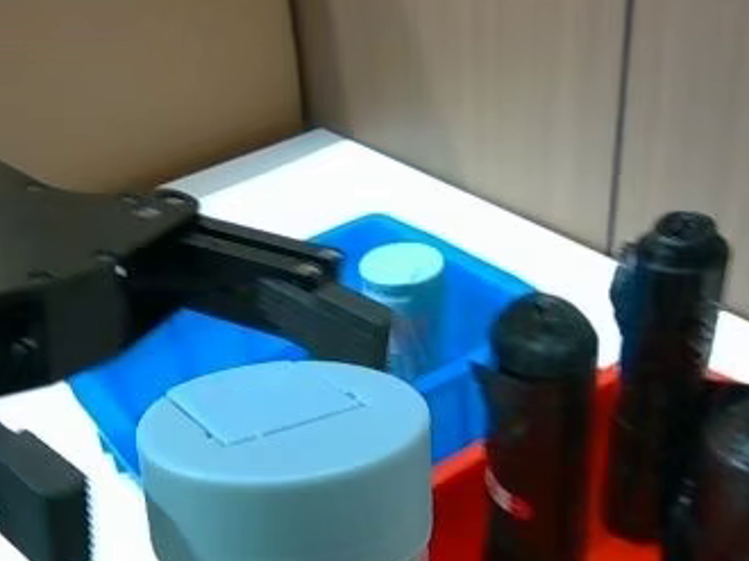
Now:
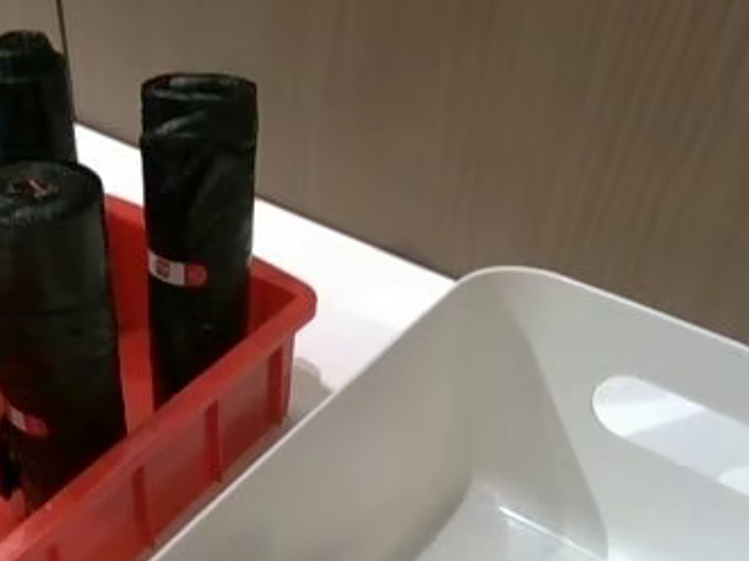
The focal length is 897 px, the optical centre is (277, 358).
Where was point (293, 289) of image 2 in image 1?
out of view
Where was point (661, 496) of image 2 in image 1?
out of view
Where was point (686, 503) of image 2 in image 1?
out of view
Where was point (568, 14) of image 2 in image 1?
out of view
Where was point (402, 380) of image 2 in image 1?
out of view
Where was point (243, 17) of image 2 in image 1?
out of view
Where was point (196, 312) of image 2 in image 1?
out of view
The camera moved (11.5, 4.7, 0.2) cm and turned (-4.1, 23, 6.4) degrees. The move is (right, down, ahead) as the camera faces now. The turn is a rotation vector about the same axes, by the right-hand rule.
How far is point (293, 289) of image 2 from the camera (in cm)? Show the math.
Same point in image 1: out of view, so can't triangulate
Depth ≈ 41.1 cm
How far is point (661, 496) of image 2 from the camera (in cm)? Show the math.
Same point in image 1: out of view, so can't triangulate
Depth ≈ 36.0 cm
